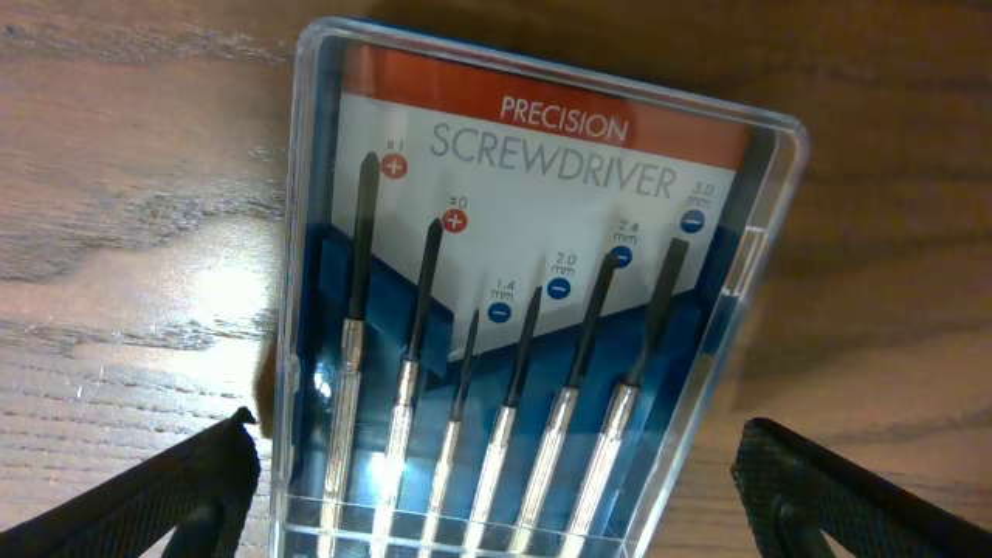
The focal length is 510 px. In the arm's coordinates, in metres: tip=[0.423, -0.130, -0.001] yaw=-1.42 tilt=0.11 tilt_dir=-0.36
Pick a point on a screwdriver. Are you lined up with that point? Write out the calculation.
Screwdriver: at (659, 304)
Going straight down, the gripper lands at: (489, 452)
Error right in the image ≈ 0.030 m
Error up in the image ≈ 0.031 m
Image right, in the arm's axes = (cos(yaw), sin(yaw)) = (cos(-1.42), sin(-1.42)) = (0.150, -0.989)
Image up, in the arm's axes = (-sin(yaw), cos(yaw)) = (0.989, 0.150)
Move = error right × image right + error up × image up = 0.030 × (0.150, -0.989) + 0.031 × (0.989, 0.150) = (0.035, -0.025) m
Goal = tip + move = (0.423, -0.130) + (0.035, -0.025) = (0.458, -0.155) m
Distance to move = √(0.035² + (-0.025)²) = 0.043 m
Lined up (within 0.02 m)? 0.043 ≥ 0.02, so no
